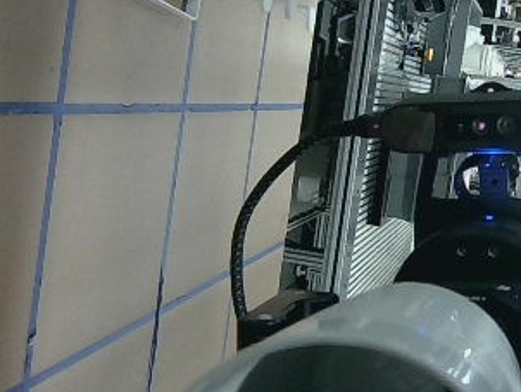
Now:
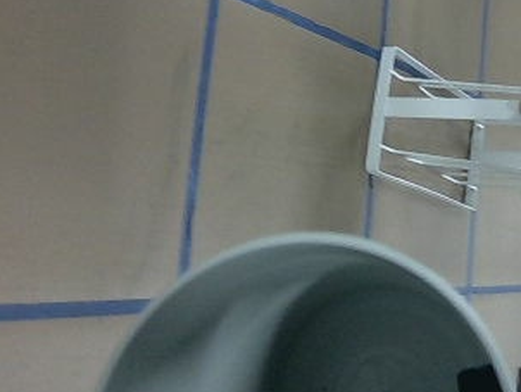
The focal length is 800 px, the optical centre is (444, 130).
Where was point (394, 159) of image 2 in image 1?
out of view
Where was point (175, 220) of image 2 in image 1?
out of view
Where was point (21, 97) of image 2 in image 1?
out of view
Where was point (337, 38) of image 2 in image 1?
out of view
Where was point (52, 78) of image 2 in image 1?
out of view
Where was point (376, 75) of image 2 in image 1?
out of view
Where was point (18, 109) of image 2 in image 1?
out of view
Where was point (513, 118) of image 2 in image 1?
out of view
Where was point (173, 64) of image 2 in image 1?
out of view
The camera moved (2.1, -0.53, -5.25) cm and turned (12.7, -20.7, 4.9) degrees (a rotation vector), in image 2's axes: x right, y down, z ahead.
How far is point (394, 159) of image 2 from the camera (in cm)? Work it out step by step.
Match in image 1: out of view, so can't triangulate
Estimated depth ≈ 83.6 cm
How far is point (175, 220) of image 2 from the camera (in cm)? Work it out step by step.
Match in image 1: out of view, so can't triangulate
Estimated depth ≈ 57.4 cm
